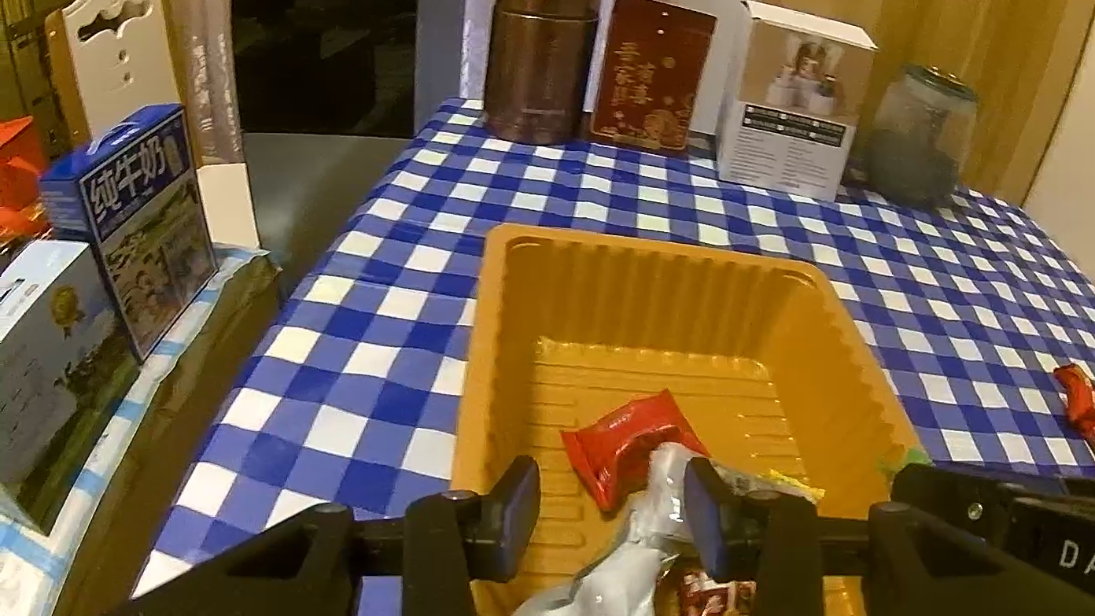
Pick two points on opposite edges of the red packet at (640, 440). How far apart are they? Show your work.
Physical span ~ 5.9 cm
Edges: (579, 479), (683, 414)
Span in the image = sqrt((683 - 579)**2 + (479 - 414)**2) = 123 px
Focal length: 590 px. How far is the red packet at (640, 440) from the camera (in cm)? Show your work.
Depth = focal length * physical span / span in the image = 590 * 5.9 / 123 = 28.3 cm
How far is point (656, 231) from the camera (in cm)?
49.7
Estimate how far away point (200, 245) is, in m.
0.711
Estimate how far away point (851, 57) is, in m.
0.505
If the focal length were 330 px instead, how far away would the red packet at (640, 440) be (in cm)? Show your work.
Depth = focal length * physical span / span in the image = 330 * 5.9 / 123 = 15.8 cm
